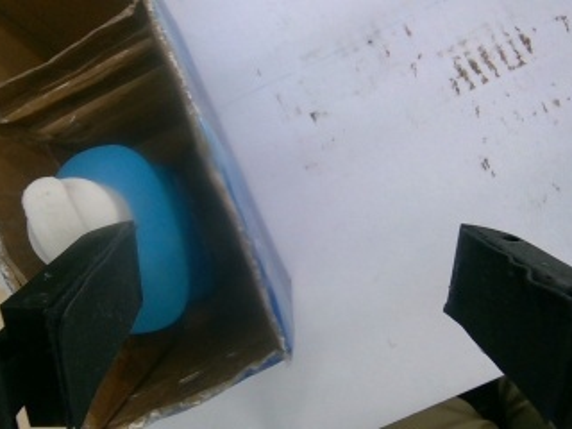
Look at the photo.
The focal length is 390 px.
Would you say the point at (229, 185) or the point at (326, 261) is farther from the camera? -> The point at (326, 261)
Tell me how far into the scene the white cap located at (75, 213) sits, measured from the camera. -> Roughly 0.118 m
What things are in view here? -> a cardboard box, a blue bottle with a white top, a marked white surface, black gripper fingers
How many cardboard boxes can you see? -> There is one cardboard box.
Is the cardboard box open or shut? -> open
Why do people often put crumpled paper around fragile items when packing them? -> It cushions the items and keeps them from shifting or breaking on the way.
